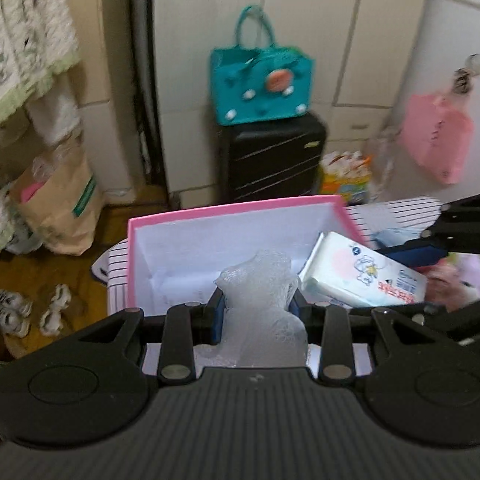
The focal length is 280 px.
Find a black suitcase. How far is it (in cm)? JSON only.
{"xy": [267, 159], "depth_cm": 85.8}
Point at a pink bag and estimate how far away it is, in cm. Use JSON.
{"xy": [437, 130], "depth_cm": 82.4}
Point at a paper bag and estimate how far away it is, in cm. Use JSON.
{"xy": [64, 211], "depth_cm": 74.9}
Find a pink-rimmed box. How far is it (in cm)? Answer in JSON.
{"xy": [178, 252], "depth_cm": 27.4}
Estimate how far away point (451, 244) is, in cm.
14.3
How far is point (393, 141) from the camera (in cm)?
112.5
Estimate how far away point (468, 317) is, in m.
0.095
